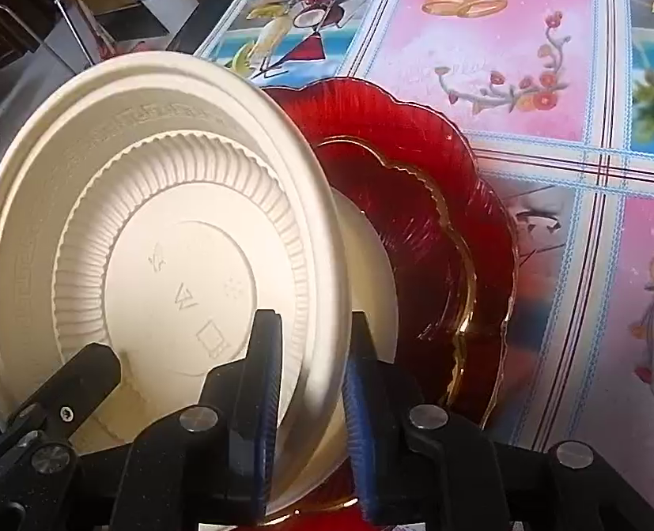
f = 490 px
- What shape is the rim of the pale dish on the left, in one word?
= Round
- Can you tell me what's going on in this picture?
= A black gripper is reaching over pale disposable-looking dishes and shiny red scalloped dishes with gold edges, all on a colorful patterned tablecloth.
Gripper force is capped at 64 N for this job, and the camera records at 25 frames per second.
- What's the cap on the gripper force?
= 64 N
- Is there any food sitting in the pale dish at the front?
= No, it's empty.
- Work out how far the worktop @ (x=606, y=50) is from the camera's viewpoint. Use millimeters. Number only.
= 200
